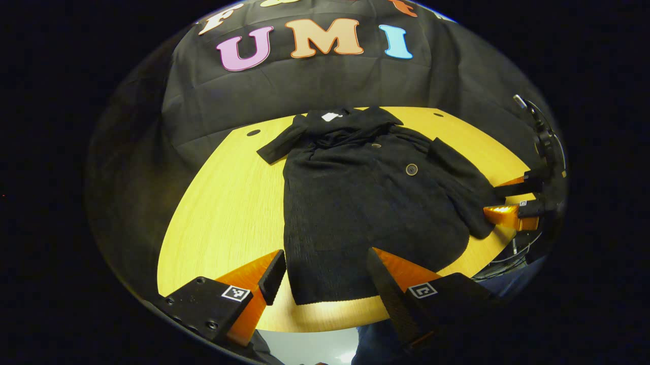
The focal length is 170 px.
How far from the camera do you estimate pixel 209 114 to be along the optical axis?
567 millimetres

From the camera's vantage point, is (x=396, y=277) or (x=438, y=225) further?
(x=438, y=225)

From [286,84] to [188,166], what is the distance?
2.365ft

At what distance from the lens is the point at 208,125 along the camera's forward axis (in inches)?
23.52

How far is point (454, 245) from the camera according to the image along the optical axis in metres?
0.127

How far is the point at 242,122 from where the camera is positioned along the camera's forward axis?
643 millimetres

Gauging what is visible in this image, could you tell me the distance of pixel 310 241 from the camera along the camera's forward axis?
0.541ft

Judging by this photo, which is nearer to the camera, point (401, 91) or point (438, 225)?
point (438, 225)

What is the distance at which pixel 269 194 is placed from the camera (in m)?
0.238

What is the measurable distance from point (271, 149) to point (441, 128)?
1.653 feet

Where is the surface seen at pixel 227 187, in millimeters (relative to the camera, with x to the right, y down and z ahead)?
(-181, 5, 259)

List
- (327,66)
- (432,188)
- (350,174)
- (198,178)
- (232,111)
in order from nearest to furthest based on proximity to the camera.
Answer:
(432,188) → (350,174) → (198,178) → (327,66) → (232,111)

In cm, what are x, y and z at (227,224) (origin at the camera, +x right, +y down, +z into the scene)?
(-14.0, 6.4, 19.3)

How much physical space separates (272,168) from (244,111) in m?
0.549

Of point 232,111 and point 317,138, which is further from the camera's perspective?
point 232,111

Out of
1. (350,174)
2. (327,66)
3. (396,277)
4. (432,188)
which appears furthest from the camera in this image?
(327,66)

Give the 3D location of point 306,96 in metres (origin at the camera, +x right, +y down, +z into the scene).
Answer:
(-0.082, -0.450, 0.614)

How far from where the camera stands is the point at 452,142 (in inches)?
12.44

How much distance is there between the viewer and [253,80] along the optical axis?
518mm

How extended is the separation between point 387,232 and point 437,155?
17.7cm

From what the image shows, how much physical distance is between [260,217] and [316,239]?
88mm

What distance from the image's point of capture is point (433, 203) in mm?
175

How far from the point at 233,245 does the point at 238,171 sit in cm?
18.5
